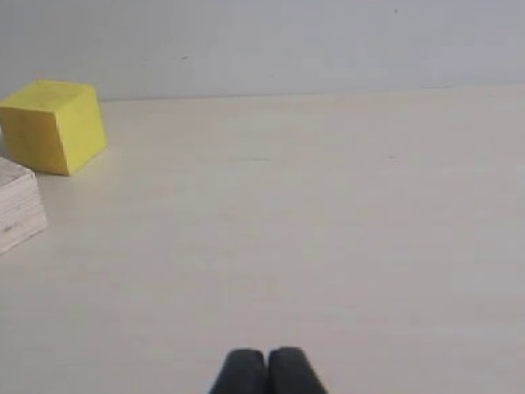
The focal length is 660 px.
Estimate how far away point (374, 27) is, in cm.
64.5
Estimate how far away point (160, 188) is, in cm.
54.3
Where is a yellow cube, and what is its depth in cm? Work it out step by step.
Pixel: (52, 129)
Edges: (4, 139), (100, 116)
Apparent span = √((100 - 4)² + (139 - 116)²) = 99 px
Real span ≈ 8.3 cm
Depth = focal length · real span / apparent span = 660 · 8.3 / 99 = 55.3 cm
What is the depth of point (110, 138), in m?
0.627
